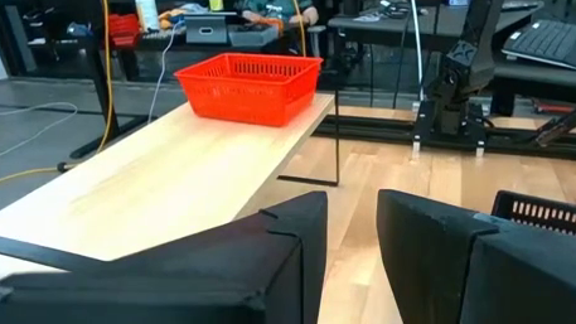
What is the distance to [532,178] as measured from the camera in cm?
63.5

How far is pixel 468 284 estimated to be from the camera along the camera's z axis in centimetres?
6.2

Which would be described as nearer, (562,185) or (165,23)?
(562,185)

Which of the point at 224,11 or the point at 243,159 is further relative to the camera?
the point at 224,11

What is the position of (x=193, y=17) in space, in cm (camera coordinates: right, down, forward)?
(-63.0, -97.3, 272.8)

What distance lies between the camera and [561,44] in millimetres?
997

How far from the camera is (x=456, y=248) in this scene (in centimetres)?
6.5

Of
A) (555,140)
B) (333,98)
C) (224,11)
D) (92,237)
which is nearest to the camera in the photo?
(92,237)

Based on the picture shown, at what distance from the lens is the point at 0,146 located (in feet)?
9.55

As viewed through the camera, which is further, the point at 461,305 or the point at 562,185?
the point at 562,185

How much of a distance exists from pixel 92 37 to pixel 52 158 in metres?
0.82

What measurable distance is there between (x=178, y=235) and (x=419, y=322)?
256mm

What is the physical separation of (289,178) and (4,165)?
2.62 meters

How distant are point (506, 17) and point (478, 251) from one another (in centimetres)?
131.7

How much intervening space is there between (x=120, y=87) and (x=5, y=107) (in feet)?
3.30

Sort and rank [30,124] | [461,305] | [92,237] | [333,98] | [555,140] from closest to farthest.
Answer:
[461,305]
[92,237]
[333,98]
[555,140]
[30,124]

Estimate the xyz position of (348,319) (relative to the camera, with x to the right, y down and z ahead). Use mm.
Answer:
(62, 160, 417)

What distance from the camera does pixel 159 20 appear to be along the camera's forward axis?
310.9 centimetres

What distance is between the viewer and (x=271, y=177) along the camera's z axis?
1.294ft

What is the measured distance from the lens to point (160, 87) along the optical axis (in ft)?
12.07

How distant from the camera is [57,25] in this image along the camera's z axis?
2.77 metres

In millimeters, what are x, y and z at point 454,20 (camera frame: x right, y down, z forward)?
(480, -407, 1129)

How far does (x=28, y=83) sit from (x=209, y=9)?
2590mm
